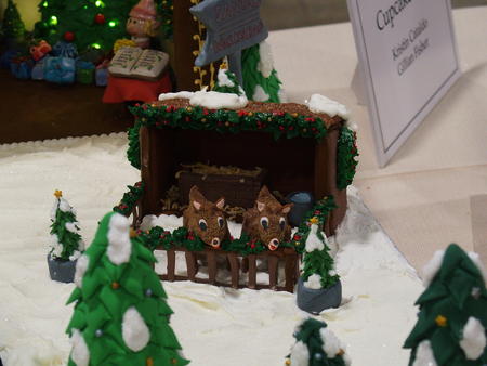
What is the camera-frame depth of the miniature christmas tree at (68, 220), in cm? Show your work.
Opposite edges: (61, 190), (61, 260)
Real size across the line of sight ~ 5.4 cm
Size in pixels = 260 - 190 = 70 px
Focal length ~ 1570 px
Depth = focal length * real size / size in pixels = 1570 * 5.4 / 70 = 121.1 cm
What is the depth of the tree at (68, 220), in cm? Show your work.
Opposite edges: (61, 190), (61, 260)
Real size across the line of sight ~ 5.4 cm
Size in pixels = 260 - 190 = 70 px
Depth = focal length * real size / size in pixels = 1570 * 5.4 / 70 = 121.1 cm
